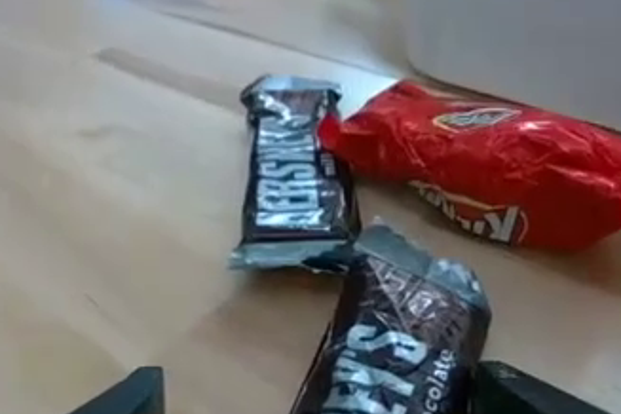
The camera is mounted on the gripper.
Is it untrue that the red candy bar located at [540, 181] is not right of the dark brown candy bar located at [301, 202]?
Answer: yes
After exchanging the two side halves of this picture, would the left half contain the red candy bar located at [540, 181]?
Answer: yes
